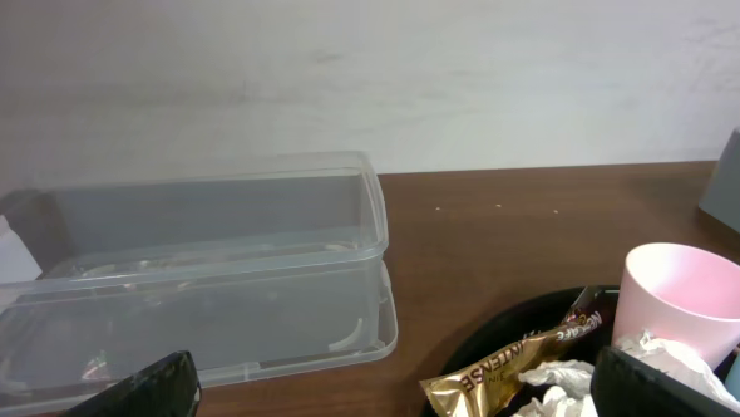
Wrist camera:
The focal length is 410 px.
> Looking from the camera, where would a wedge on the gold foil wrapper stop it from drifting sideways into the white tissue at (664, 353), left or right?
right
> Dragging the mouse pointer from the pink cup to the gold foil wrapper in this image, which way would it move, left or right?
left
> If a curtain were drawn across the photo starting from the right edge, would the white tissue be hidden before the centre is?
yes
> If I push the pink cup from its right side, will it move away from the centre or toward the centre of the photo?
toward the centre
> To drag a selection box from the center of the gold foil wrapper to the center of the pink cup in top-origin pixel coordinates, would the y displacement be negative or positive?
negative
